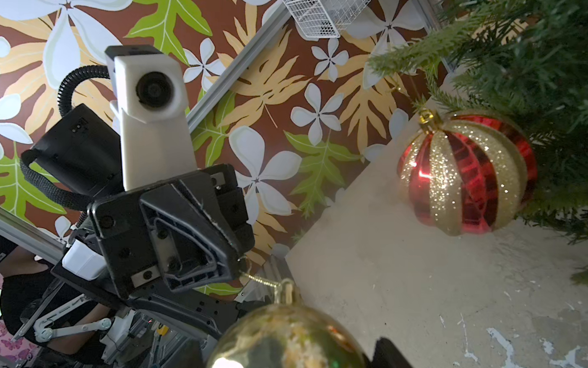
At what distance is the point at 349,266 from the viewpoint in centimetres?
60.1

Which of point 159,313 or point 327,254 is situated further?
point 327,254

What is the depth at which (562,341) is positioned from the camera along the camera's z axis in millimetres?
315

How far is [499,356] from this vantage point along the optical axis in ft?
1.122

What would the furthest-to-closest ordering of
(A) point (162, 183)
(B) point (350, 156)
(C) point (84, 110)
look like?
(B) point (350, 156) → (C) point (84, 110) → (A) point (162, 183)

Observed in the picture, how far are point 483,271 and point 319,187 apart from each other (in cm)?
46.6

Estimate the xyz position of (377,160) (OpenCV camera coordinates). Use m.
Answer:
(0.219, -0.056, 0.759)

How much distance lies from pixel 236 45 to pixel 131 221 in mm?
566

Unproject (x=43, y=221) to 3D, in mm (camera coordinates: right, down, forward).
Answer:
(-569, 79, 617)

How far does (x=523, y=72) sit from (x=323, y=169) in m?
0.640

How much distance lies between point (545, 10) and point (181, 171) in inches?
8.94

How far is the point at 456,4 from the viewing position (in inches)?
8.91

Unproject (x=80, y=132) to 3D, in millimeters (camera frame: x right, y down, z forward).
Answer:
(-166, -37, 214)

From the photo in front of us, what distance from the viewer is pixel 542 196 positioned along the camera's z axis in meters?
0.187

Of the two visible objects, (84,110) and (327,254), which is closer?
(84,110)

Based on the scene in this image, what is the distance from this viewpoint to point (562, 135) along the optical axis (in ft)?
0.662

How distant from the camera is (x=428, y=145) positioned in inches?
6.79

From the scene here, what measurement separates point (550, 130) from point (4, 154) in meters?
0.857

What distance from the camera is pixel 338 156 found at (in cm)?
80.9

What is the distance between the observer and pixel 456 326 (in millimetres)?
393

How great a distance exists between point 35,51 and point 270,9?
47.6cm

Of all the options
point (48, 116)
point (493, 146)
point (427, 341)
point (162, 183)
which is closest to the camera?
point (493, 146)

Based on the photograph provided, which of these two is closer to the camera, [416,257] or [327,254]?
[416,257]
